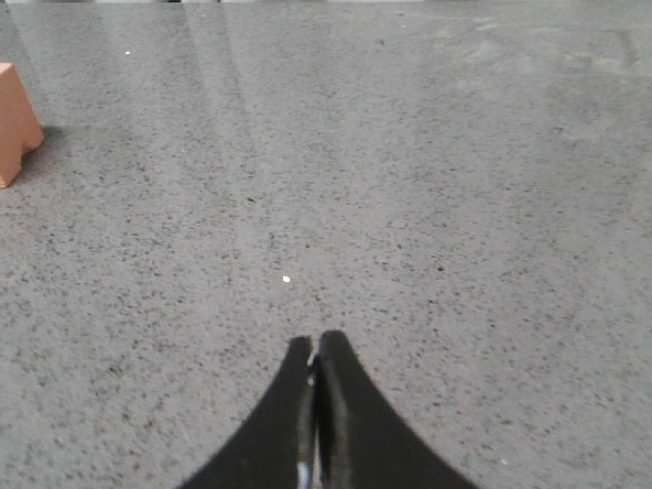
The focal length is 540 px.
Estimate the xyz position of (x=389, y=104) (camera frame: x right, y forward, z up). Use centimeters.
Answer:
(5.1, 43.1, 11.2)

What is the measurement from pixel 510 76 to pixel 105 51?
376 mm

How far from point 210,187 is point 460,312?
0.585ft

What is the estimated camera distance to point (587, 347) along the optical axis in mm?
256

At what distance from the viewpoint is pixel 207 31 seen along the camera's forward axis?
548 mm

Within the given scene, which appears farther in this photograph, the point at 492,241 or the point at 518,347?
the point at 492,241

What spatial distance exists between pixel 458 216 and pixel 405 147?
81mm

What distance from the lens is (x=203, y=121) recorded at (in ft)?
1.36

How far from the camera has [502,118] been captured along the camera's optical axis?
41.2cm

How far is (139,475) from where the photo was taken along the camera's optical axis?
21.5 centimetres

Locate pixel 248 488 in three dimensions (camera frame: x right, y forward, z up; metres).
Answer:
(-0.009, 0.064, -0.028)

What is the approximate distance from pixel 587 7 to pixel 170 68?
0.43m

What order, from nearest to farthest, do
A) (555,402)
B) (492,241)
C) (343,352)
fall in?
(343,352) < (555,402) < (492,241)

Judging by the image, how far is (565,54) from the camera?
1.612 ft

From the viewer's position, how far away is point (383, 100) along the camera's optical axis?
0.44 meters

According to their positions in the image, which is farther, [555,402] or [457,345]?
[457,345]

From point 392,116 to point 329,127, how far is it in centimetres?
5.1

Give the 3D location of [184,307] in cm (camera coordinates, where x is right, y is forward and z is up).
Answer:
(-7.2, 27.7, -3.2)

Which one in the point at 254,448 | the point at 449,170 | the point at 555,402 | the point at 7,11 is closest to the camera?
the point at 254,448

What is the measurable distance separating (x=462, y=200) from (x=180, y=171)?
0.19m

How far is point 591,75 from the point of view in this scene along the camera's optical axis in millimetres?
459

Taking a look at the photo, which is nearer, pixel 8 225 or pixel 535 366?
pixel 535 366

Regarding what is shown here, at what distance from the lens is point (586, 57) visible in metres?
0.48
